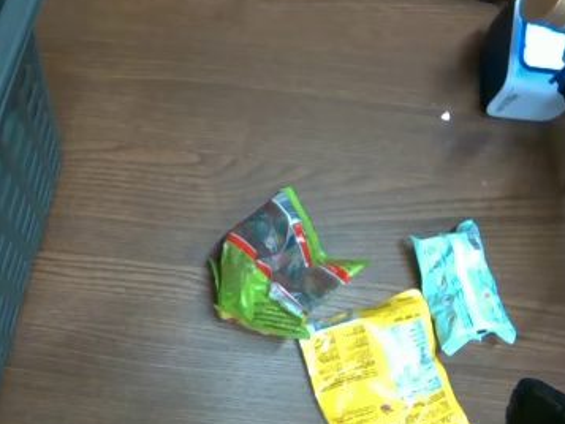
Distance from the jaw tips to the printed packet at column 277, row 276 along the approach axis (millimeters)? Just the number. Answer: 333
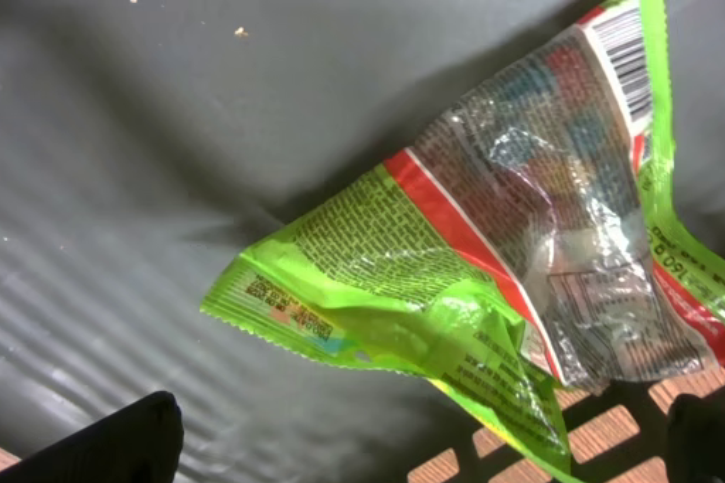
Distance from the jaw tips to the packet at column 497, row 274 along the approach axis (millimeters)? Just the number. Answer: 61
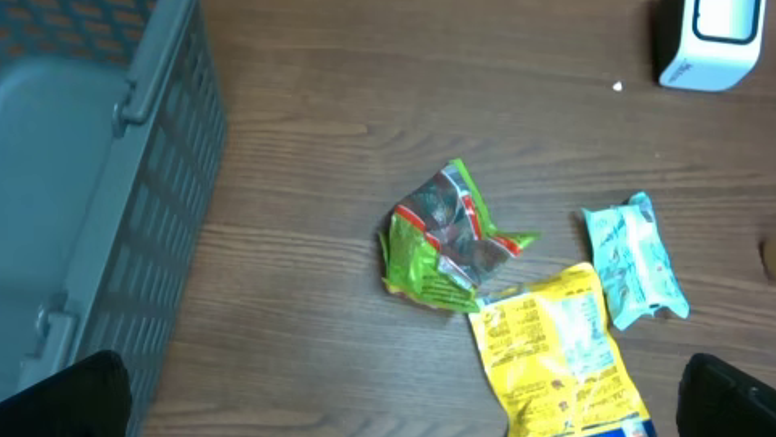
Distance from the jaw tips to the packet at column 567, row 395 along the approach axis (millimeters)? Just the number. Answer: 277
